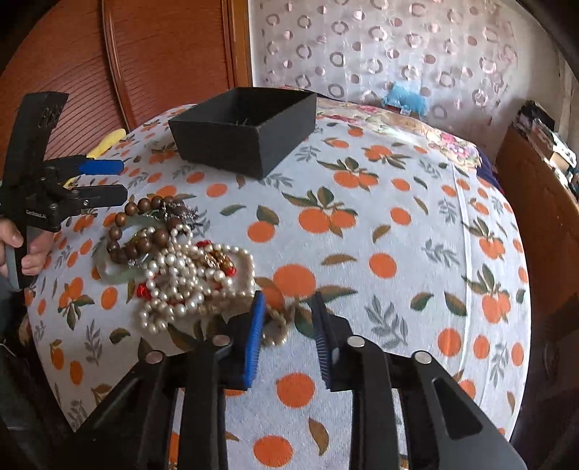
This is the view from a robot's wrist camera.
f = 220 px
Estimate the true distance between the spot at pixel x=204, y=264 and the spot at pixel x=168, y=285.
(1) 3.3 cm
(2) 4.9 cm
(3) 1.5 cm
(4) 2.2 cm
1
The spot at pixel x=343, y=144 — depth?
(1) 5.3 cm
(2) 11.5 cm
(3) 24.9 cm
3
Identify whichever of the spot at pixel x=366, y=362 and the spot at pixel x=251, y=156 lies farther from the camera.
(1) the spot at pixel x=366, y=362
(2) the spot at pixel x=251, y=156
2
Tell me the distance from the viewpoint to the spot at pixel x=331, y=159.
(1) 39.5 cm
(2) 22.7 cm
2
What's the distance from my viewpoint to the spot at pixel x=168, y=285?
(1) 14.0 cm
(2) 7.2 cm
1
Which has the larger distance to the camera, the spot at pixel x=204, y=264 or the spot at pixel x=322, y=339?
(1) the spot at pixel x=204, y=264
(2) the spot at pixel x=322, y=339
1
